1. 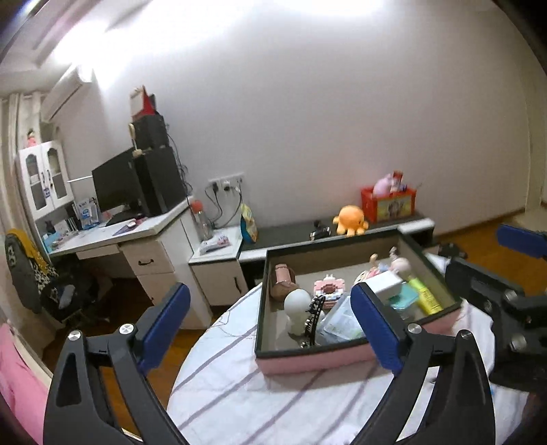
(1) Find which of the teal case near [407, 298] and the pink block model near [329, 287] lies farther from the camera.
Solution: The pink block model.
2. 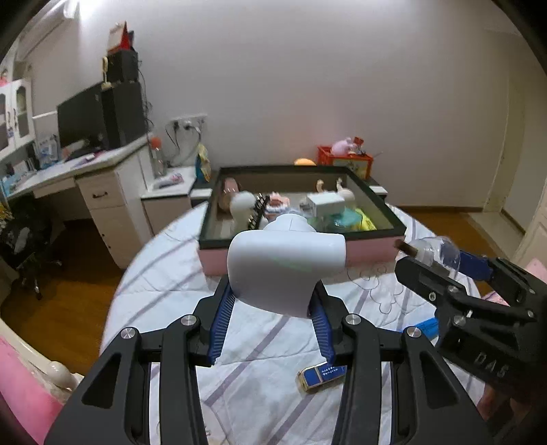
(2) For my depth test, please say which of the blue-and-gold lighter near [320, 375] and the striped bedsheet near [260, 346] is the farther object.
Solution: The striped bedsheet.
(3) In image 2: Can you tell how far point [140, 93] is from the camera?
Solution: 0.909 metres.
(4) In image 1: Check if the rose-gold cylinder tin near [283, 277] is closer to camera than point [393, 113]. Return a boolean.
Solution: True
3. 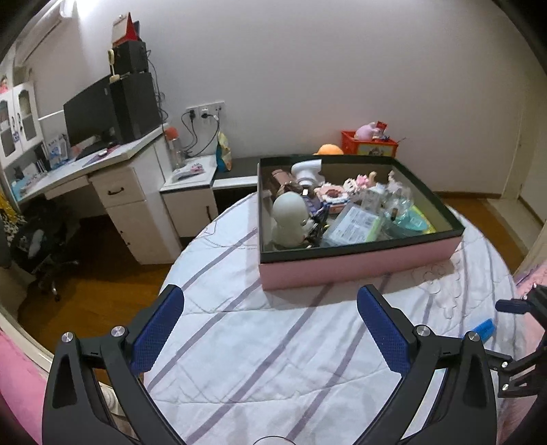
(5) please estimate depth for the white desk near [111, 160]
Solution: 0.717 metres.
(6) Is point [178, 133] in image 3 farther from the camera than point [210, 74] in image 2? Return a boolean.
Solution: True
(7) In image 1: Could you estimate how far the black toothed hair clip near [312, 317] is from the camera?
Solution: 0.237 metres.
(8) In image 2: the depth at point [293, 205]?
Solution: 0.395 metres.
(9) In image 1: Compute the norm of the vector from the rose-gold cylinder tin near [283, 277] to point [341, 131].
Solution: 1.125 metres.
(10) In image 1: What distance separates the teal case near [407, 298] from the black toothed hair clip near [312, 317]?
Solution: 0.141 metres.
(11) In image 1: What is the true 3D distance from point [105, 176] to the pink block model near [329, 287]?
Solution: 1.608 metres.
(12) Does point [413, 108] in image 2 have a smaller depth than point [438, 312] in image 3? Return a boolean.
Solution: False
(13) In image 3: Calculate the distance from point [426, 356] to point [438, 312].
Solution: 0.193 metres.
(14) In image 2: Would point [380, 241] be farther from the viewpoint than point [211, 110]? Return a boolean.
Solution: False
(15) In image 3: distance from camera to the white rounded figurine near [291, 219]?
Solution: 0.234 metres.
